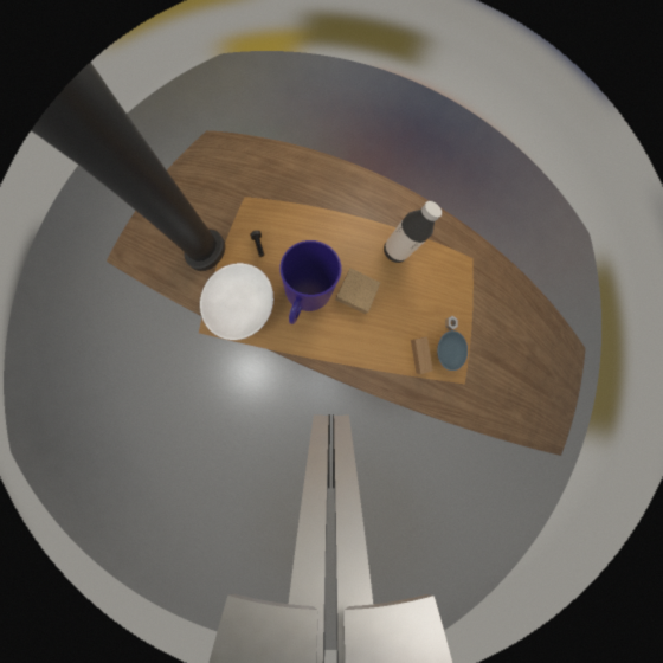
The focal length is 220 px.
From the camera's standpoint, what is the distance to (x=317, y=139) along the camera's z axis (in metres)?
1.425

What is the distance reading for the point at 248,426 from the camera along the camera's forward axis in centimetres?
115.8

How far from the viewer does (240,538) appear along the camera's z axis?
104.0cm

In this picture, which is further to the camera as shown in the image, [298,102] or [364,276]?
[298,102]

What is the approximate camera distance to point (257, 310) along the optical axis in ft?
1.293

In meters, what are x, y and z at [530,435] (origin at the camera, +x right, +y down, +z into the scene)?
(0.634, 0.329, 0.460)

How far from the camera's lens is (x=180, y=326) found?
45.71 inches

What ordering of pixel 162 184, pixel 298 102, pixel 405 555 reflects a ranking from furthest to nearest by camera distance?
pixel 298 102 > pixel 405 555 > pixel 162 184

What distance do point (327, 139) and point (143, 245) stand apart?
1840 millimetres

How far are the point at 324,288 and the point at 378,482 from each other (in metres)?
1.365

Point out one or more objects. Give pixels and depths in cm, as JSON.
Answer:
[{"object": "nut", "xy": [454, 323], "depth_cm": 44.1}, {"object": "mug", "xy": [309, 276], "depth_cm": 41.4}, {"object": "box", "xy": [358, 291], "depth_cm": 40.2}, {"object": "bottle", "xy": [412, 232], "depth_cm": 33.0}, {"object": "bolt", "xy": [257, 242], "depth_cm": 39.5}, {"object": "bowl", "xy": [236, 301], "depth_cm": 39.2}]

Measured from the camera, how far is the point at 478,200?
1579 millimetres

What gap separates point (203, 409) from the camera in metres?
1.131

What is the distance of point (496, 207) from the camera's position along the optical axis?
5.294ft

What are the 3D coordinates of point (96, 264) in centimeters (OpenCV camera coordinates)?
(-197.6, -56.2, 108.2)

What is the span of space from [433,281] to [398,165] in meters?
1.699

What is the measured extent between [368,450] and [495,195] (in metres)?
2.687

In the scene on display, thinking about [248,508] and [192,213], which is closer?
[192,213]
